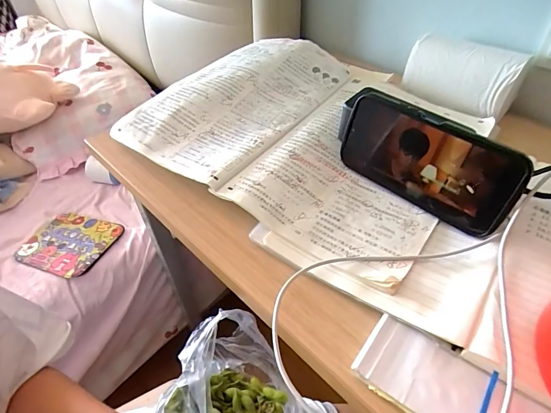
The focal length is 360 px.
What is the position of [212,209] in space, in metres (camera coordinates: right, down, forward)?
(-0.066, 0.003, 0.374)

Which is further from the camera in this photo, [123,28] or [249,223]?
[123,28]

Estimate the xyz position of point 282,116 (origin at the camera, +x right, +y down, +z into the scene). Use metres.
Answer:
(0.008, -0.113, 0.450)

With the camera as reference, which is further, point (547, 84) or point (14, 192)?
point (14, 192)

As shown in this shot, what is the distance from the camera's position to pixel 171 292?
0.77 metres

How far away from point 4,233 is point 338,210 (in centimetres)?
70.8

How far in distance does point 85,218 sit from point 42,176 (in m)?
0.20

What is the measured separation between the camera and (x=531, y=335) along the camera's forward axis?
0.26 meters

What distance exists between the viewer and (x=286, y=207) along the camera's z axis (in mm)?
357

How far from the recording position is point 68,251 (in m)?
0.66

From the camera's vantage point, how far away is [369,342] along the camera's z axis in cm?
27.1

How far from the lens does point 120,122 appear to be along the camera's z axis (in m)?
0.46

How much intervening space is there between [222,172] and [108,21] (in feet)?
2.94

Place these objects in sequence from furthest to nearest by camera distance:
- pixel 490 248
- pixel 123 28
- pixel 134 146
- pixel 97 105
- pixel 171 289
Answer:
pixel 123 28 > pixel 97 105 > pixel 171 289 > pixel 134 146 > pixel 490 248

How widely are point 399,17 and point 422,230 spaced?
540 millimetres

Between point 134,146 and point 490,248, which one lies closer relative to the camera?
point 490,248

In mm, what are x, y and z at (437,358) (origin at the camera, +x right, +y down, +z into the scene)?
(117, 110, 259)

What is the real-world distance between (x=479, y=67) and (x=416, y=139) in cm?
18.9

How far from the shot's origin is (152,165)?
41.3 cm

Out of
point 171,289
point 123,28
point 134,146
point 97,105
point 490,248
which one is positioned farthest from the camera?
point 123,28

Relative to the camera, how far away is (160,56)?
93.1 cm

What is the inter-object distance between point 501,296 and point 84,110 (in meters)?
0.91

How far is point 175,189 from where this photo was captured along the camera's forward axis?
393 mm
